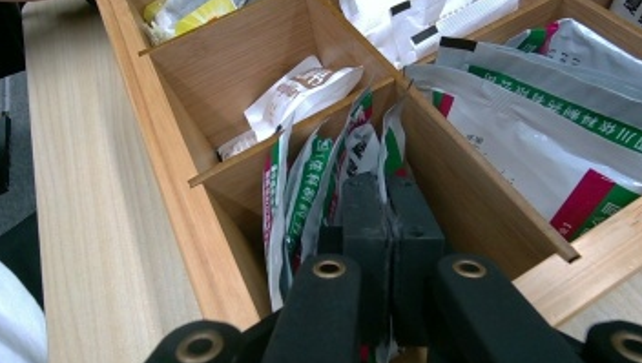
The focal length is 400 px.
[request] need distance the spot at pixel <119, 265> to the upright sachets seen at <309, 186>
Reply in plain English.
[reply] Straight-line distance, the spot at pixel <119, 265> to the upright sachets seen at <309, 186>: 133 mm.
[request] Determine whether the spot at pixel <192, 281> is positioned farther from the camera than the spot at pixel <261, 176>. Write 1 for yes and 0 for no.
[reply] 0
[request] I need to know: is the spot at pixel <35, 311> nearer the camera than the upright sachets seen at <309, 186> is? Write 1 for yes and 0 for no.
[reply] 0
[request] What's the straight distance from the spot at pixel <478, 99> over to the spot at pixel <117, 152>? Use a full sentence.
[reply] The Euclidean distance from the spot at pixel <478, 99> to the spot at pixel <117, 152> measures 201 mm.
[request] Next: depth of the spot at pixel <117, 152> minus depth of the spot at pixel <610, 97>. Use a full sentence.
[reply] Relative to the camera, the spot at pixel <117, 152> is deeper than the spot at pixel <610, 97> by 131 mm.
